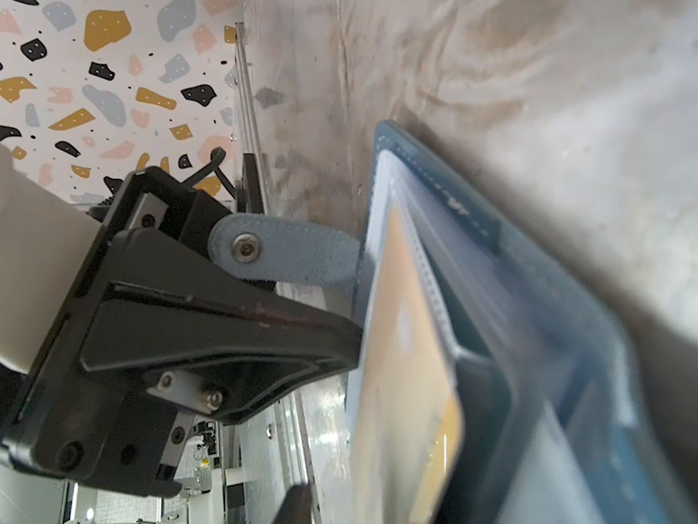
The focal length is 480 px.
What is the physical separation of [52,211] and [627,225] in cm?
15.2

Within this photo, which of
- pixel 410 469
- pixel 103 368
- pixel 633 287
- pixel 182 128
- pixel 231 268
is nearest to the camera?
pixel 633 287

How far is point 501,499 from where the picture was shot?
0.071m

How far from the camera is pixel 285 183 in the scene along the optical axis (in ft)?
0.978

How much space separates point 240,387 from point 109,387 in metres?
0.041

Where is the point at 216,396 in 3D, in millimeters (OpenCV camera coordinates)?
(-45, 43, 170)

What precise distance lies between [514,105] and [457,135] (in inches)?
0.77

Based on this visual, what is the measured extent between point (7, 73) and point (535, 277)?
2.289ft

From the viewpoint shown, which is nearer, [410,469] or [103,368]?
[410,469]

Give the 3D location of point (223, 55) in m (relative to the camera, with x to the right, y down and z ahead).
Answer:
(-0.160, -0.249, 0.606)

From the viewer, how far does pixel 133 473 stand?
176 mm

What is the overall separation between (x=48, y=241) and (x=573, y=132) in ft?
0.477

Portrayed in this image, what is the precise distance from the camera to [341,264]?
0.525 feet

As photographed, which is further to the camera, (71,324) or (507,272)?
(71,324)

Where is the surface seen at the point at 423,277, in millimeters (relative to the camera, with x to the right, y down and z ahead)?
(13, 2, 84)

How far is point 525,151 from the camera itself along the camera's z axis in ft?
0.260

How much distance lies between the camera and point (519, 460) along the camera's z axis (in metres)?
0.068

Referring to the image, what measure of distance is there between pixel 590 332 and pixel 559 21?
0.141 feet

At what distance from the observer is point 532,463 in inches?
2.61

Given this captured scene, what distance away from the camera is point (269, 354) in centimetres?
13.8

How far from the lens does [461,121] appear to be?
0.323ft

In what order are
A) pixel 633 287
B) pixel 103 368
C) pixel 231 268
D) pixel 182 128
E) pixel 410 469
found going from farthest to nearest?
pixel 182 128 → pixel 231 268 → pixel 103 368 → pixel 410 469 → pixel 633 287

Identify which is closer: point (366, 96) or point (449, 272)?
point (449, 272)
